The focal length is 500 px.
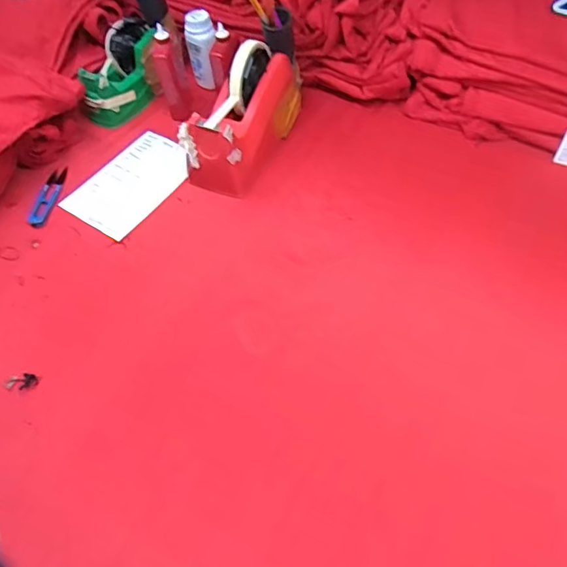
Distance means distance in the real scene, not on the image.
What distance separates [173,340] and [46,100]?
1.161 feet

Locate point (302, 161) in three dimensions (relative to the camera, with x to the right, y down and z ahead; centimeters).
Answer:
(2.5, -16.0, 65.8)

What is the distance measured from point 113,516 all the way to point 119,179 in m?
0.415

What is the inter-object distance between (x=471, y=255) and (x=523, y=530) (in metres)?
0.283

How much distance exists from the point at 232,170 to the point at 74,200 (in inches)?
8.24

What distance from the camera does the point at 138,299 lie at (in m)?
0.545

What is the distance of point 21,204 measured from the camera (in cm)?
63.4

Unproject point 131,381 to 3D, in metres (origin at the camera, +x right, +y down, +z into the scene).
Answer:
(-0.149, 0.096, 0.493)

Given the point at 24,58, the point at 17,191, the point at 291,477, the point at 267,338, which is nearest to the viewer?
the point at 291,477

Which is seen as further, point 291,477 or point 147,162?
point 147,162

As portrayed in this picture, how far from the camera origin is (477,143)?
25.79 inches

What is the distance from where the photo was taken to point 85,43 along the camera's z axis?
0.754 meters

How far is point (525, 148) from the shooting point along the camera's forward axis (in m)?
0.641

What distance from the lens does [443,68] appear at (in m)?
0.626

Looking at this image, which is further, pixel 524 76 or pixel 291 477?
pixel 524 76

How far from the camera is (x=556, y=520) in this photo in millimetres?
417

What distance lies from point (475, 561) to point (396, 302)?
0.251 m

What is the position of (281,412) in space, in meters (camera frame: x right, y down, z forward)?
(-0.002, 0.123, 0.481)

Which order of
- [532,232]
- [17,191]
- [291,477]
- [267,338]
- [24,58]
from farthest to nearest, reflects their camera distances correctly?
[24,58], [17,191], [532,232], [267,338], [291,477]

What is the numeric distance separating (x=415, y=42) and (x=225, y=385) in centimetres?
47.5

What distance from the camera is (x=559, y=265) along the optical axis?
1.817ft

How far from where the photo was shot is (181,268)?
22.36 inches
